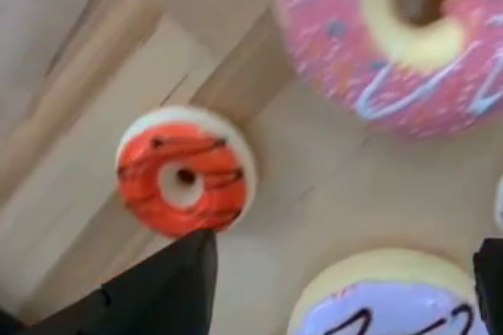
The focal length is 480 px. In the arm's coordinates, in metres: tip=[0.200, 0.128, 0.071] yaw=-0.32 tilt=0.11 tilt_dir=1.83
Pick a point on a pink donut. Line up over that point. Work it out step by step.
Pink donut: pixel (422, 9)
Going straight down, the gripper lands at: (346, 172)
Error right in the image: about 0.023 m
Error up in the image: about 0.057 m
Image right, in the arm's axes = (cos(yaw), sin(yaw)) = (cos(-0.32), sin(-0.32)) = (0.949, -0.315)
Image up, in the arm's axes = (-sin(yaw), cos(yaw)) = (0.315, 0.949)
Move = error right * image right + error up * image up = 0.023 * (0.949, -0.315) + 0.057 * (0.315, 0.949) = (0.040, 0.047) m
Goal = tip + move = (0.200, 0.128) + (0.040, 0.047) = (0.240, 0.175) m
Length of the move = sqrt(0.040^2 + 0.047^2) = 0.062 m
Lined up to begin with (within 0.02 m)? 0.062 >= 0.02, so no
